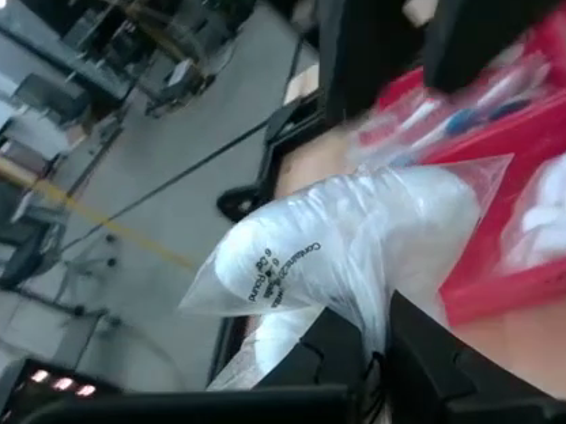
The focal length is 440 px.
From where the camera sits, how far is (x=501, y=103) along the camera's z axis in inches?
12.24

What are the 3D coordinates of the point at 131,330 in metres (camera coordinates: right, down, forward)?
(-0.866, 0.689, 2.615)

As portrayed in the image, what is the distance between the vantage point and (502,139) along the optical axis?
278 millimetres

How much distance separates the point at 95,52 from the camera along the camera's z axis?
441.2 centimetres

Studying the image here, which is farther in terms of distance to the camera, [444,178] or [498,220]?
[498,220]

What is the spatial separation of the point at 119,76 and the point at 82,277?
84.58 inches

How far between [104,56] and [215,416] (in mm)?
4960

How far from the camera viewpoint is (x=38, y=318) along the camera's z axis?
3.329 meters

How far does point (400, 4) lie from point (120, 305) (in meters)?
3.036

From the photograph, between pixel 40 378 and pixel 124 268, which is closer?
pixel 40 378

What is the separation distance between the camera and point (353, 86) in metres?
0.138

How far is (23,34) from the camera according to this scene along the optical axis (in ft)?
14.631

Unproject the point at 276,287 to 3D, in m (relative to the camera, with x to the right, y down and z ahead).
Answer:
(-0.001, 0.017, 0.099)

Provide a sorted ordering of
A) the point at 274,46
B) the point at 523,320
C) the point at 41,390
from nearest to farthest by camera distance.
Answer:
the point at 523,320 < the point at 41,390 < the point at 274,46

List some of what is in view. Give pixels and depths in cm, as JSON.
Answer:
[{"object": "packet", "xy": [358, 298], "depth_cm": 9.0}]

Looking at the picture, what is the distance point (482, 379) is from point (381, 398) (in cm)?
3.3

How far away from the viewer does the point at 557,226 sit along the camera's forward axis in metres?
0.213

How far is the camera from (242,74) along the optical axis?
3.765m
